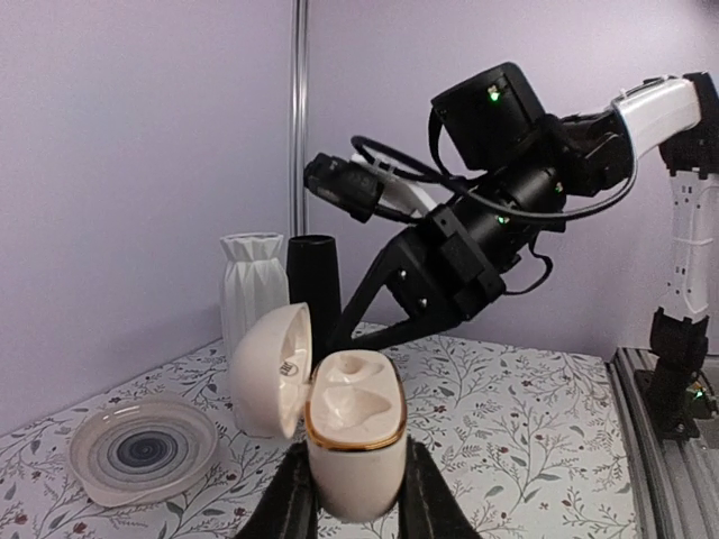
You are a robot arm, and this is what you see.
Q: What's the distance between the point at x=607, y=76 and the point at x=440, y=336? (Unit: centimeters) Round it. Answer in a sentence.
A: The distance separating the point at x=607, y=76 and the point at x=440, y=336 is roughly 61 centimetres.
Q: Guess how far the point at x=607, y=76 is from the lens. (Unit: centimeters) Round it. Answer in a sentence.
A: Relative to the camera, the point at x=607, y=76 sits at a depth of 55 centimetres.
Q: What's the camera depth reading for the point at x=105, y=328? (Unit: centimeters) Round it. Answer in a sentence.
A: Along the camera's viewing axis, the point at x=105, y=328 is 49 centimetres out.
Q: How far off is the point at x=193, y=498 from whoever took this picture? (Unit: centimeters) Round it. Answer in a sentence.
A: The depth at the point at x=193, y=498 is 31 centimetres.
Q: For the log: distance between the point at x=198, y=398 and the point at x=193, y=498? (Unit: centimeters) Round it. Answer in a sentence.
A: The segment joining the point at x=198, y=398 and the point at x=193, y=498 has a length of 21 centimetres.
